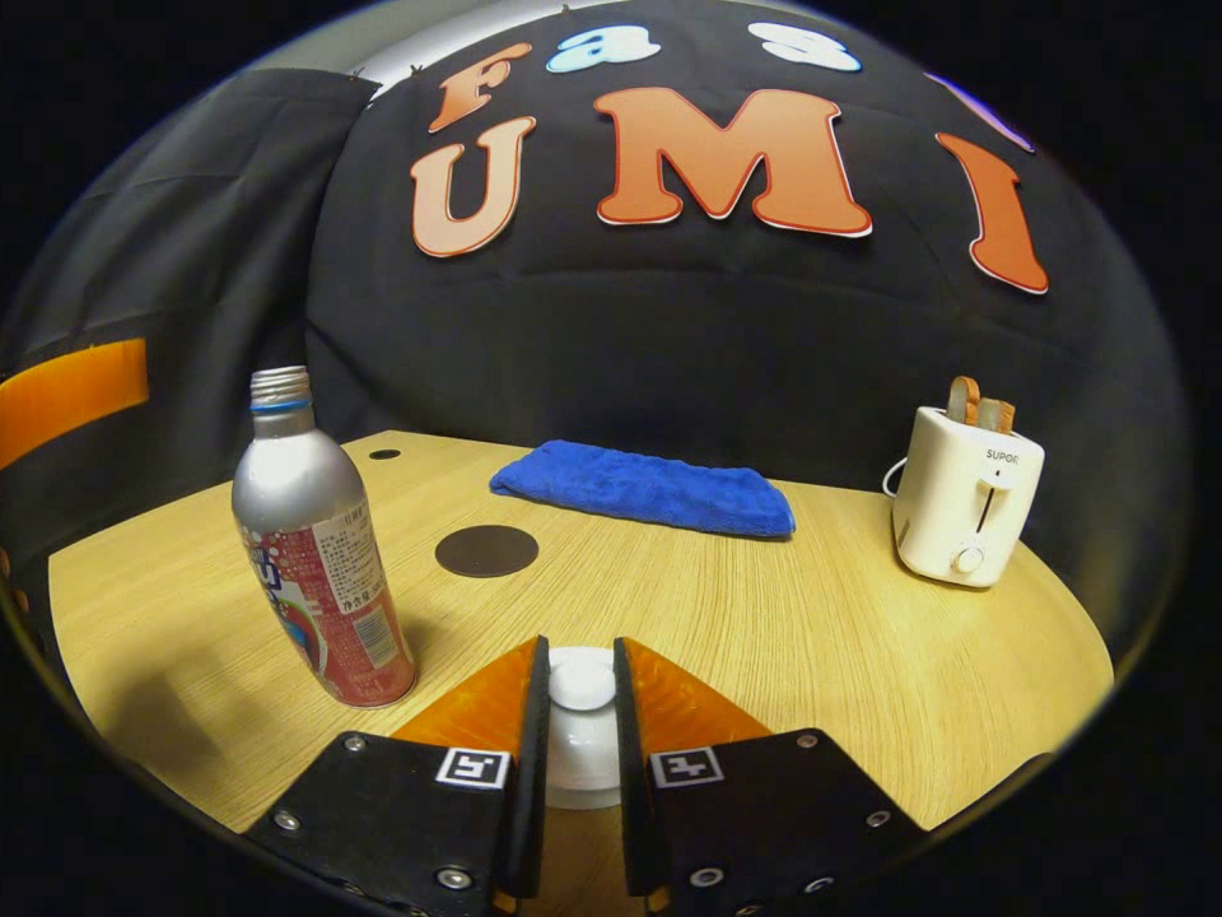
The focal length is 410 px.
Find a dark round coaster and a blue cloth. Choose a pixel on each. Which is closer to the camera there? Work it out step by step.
Dark round coaster: pixel (488, 550), depth ~ 35.8 cm
Blue cloth: pixel (649, 490), depth ~ 45.8 cm
Compare the depths: 35.8 < 45.8
Answer: dark round coaster
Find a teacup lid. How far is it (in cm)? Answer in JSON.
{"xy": [582, 683], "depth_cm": 11.8}
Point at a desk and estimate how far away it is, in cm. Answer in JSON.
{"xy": [842, 637], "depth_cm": 22.2}
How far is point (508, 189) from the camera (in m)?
0.516
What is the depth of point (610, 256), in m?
0.497
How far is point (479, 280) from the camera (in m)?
0.601
